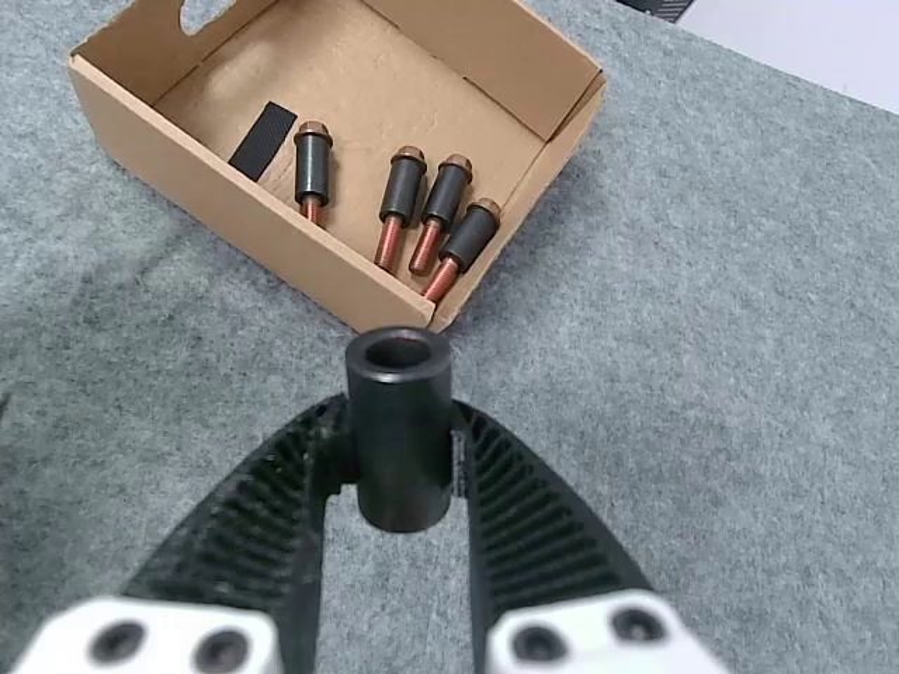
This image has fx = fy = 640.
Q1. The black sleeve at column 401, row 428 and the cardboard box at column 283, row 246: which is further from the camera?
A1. the cardboard box

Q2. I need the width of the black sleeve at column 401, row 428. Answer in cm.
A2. 2.0 centimeters

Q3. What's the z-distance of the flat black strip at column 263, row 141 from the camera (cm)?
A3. 34.4 centimeters

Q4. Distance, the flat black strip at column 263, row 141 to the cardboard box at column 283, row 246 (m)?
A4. 0.088 meters

